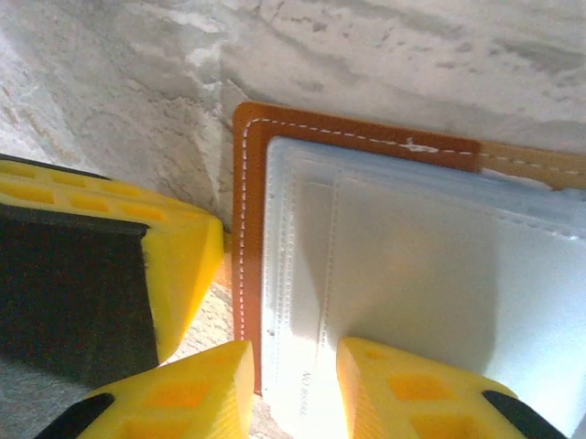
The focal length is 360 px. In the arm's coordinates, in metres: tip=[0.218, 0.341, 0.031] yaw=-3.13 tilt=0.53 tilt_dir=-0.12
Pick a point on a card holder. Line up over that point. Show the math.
Card holder: at (452, 267)
Spot straight below the gripper: (307, 343)
Offset right in the picture ≈ 0.032 m
Offset up in the picture ≈ 0.032 m
Picture right, in the arm's axes = (cos(yaw), sin(yaw)) = (cos(-3.13), sin(-3.13)) = (-1.000, -0.012)
Picture up, in the arm's axes = (-sin(yaw), cos(yaw)) = (0.012, -1.000)
Move = offset right × picture right + offset up × picture up = 0.032 × (-1.000, -0.012) + 0.032 × (0.012, -1.000) = (-0.032, -0.032) m
New position = tip + move = (0.218, 0.341) + (-0.032, -0.032) = (0.186, 0.309) m
Distance to move = √((-0.032)² + (-0.032)²) = 0.045 m
Already lined up (within 0.02 m)? 0.045 ≥ 0.02, so no
